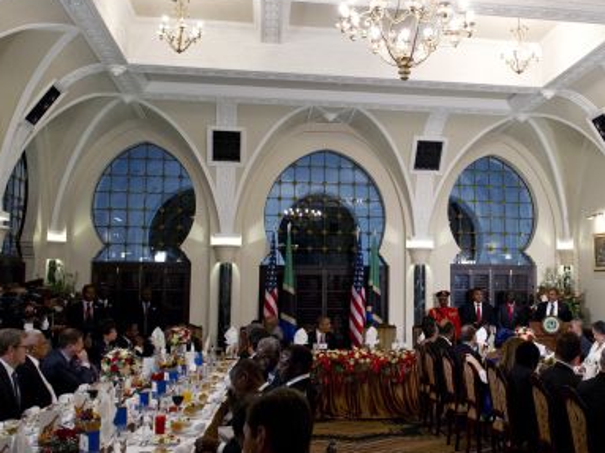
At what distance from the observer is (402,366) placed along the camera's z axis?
10421mm

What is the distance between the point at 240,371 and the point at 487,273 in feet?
40.6

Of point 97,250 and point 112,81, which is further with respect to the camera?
point 97,250

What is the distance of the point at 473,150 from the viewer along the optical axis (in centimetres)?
1586

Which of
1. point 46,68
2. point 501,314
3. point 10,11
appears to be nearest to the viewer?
point 10,11

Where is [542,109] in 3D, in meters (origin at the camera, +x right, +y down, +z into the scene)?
(4.52, -2.20, 13.63)

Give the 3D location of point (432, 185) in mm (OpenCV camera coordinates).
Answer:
(2645, -837, 15044)

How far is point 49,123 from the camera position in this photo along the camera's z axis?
14.2m

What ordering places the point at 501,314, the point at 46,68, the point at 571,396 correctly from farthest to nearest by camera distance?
1. the point at 501,314
2. the point at 46,68
3. the point at 571,396

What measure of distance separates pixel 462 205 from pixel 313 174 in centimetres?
334

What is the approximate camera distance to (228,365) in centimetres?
997

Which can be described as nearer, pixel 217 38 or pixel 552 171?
pixel 217 38

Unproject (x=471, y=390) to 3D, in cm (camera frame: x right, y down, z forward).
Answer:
(177, 173, 773)

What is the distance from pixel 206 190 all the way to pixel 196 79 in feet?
9.09

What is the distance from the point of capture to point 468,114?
560 inches

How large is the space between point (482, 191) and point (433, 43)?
9.18 m

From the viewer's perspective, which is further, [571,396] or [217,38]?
[217,38]

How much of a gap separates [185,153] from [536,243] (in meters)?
7.74

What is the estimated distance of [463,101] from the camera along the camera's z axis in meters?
13.7

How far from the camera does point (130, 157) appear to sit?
15.7 metres

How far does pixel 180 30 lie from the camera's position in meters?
10.2

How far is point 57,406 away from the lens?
16.8 ft

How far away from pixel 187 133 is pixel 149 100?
990 mm
